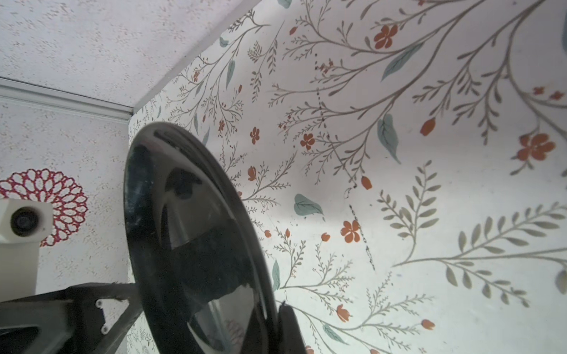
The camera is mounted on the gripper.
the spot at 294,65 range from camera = 23cm
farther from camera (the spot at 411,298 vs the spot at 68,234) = The spot at 68,234
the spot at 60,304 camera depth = 12cm
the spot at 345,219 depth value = 19cm
